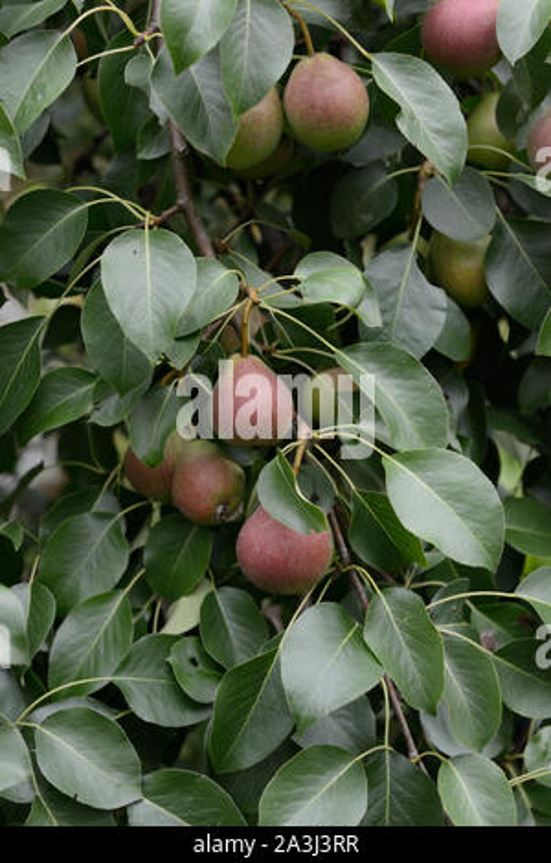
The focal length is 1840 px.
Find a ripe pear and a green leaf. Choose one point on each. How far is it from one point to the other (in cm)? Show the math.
Ripe pear: pixel (326, 103), depth ≈ 123.1 cm
Green leaf: pixel (147, 287), depth ≈ 112.7 cm
Offset across the image ≈ 17.3 cm
Depth offset = 123.1 - 112.7 = 10.4 cm
Straight-line distance = √(offset across the image² + depth offset²) = √(17.3² + 10.4²) = 20.2 cm
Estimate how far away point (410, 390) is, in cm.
118.1
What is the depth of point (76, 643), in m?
1.227
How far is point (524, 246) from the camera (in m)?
1.320
